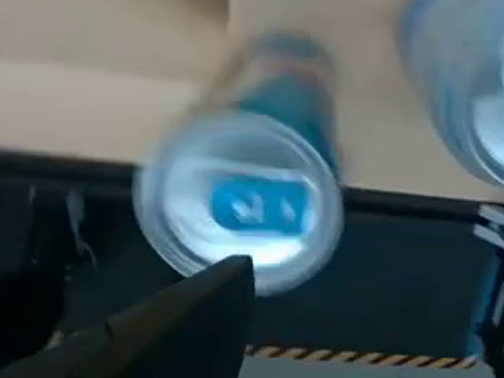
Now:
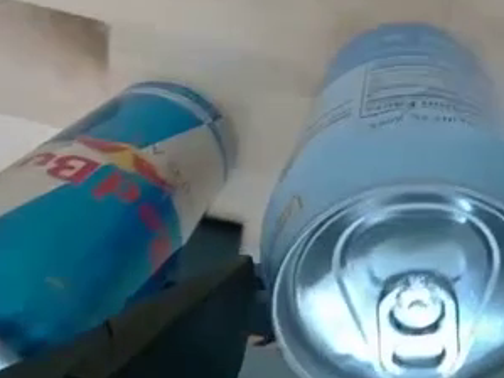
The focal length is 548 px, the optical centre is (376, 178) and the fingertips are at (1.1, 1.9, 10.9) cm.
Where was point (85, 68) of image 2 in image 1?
[206, 30]
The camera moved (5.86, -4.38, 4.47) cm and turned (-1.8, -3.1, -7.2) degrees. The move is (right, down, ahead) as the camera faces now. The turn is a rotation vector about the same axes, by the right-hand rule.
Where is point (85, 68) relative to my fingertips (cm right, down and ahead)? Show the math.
In image 1: (206, 30)
Lens distortion: small
Without the rotation = (206, 30) rotated by (1.8, 3.1, 7.2) degrees = (257, -5)
Disparity in x = 257 - 85 = 172 px
Pixels from centre = 257 - 376 = -119 px
Depth = (focal length * move right - pixels from centre * move ahead) / disparity = (548 * 5.86 - (-119) * 4.47) / 172 = (3211.28 - (-531.93)) / 172 = 3743.21 / 172 = 21.8 cm
Right of the camera = (x - centre x) * depth / focal length = (85 - 376) * 21.8 / 548 = -11.6 cm
Down from the camera = (y - centre y) * depth / focal length = (68 - 178) * 21.8 / 548 = -4.4 cm
From the fingertips = (right, down, depth) - fingertips = (-11.6, -4.4, 21.8) - (1.1, 1.9, 10.9) = (-12.7, -6.3, 10.9) cm
Between the fingers? no
